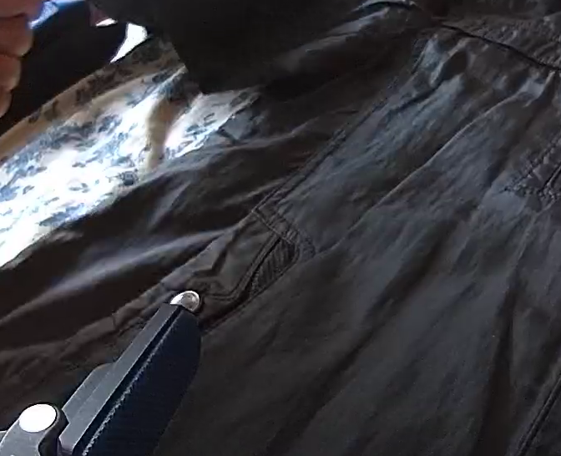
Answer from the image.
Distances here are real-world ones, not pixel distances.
The spot at pixel (366, 53) and the spot at pixel (554, 116) sit about 129 mm from each other.
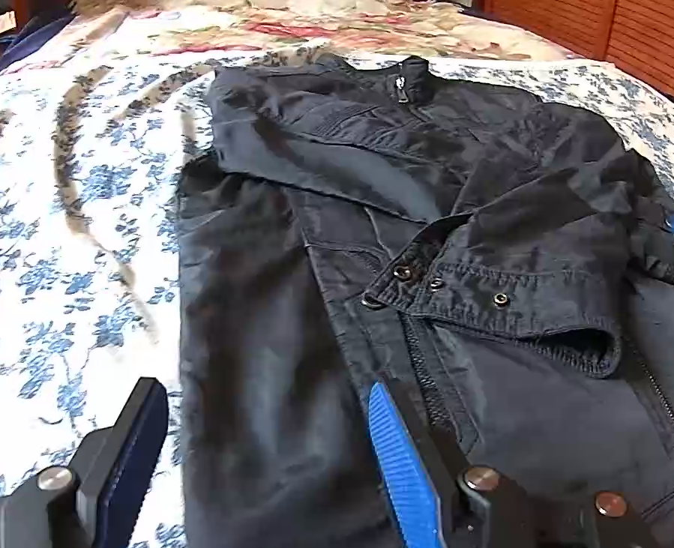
The spot at pixel (158, 374) and the spot at pixel (472, 63) sit about 841 mm from each other.
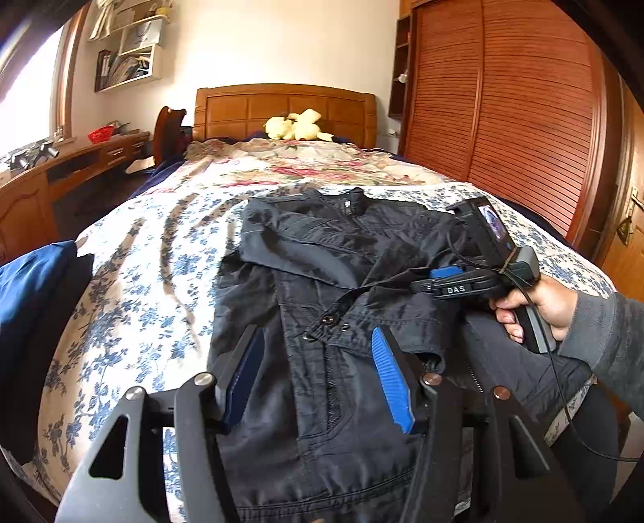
The spot at pixel (298, 206) and the spot at pixel (381, 401) sit about 470 mm from each other.
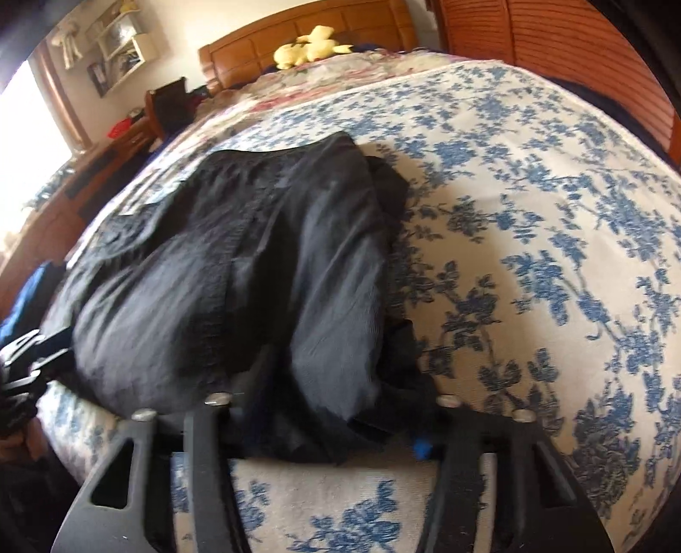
The spot at pixel (451, 340) and the spot at pixel (140, 196) sit about 732 mm from each other.
